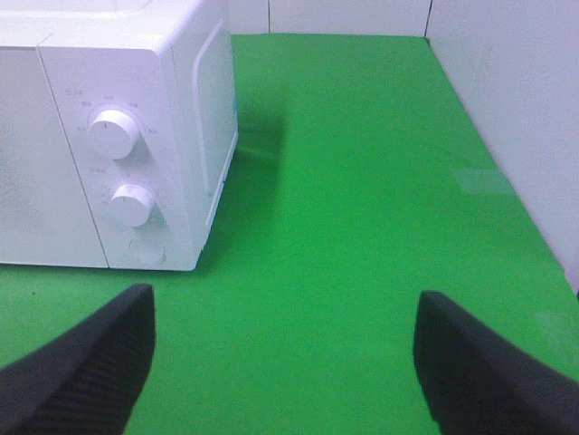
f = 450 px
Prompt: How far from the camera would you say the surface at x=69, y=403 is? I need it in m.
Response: Looking through the camera, the surface at x=69, y=403 is about 0.070 m away.

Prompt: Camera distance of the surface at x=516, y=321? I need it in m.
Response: The photo places the surface at x=516, y=321 at a depth of 0.431 m.

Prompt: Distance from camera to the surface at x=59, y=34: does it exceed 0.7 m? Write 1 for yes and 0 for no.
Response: 0

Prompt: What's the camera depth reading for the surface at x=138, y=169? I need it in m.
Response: The depth of the surface at x=138, y=169 is 0.397 m.

